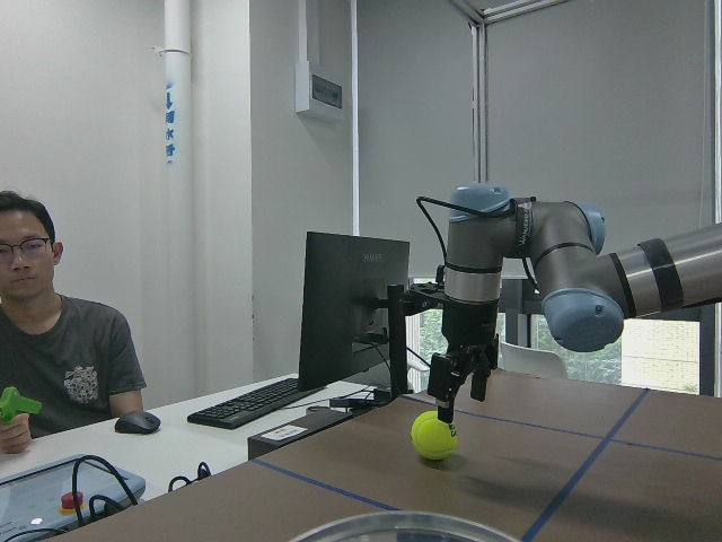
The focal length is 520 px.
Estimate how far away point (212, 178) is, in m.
2.502
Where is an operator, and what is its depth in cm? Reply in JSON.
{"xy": [62, 340], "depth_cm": 127.9}
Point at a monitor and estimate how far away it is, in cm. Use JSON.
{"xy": [355, 294], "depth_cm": 119.6}
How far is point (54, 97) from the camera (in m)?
2.238
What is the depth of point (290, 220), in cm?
257.9
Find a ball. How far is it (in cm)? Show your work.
Location: (434, 434)
Edge pixels: (434, 411), (434, 460)
Apparent size = 460 - 411 = 49 px
True size ≈ 6.6 cm
Distance = focal length × true size / apparent size = 520 × 6.6 / 49 = 70.0 cm
